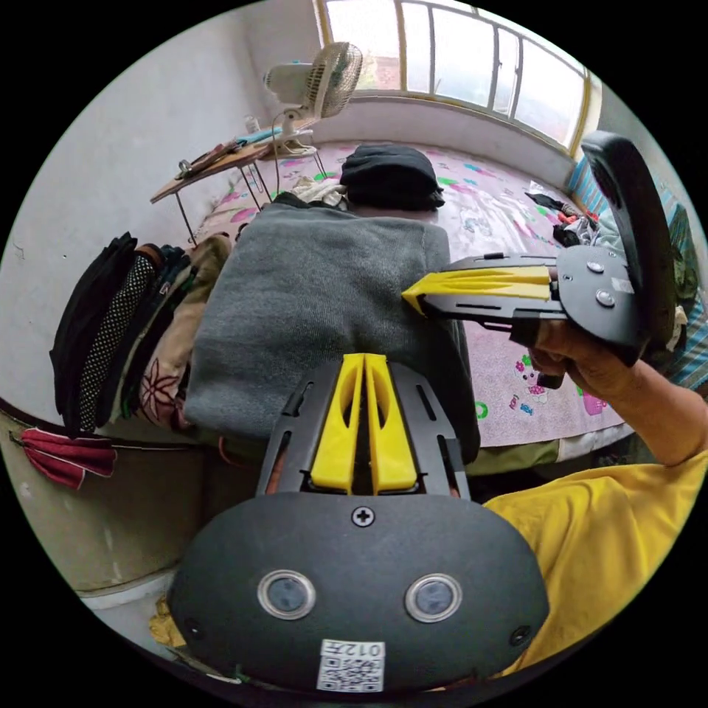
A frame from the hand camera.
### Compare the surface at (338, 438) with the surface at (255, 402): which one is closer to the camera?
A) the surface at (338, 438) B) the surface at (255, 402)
A) the surface at (338, 438)

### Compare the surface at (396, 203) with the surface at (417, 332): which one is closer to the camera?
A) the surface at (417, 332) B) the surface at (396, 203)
A) the surface at (417, 332)

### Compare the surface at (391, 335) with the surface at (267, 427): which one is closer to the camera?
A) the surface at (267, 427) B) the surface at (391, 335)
A) the surface at (267, 427)

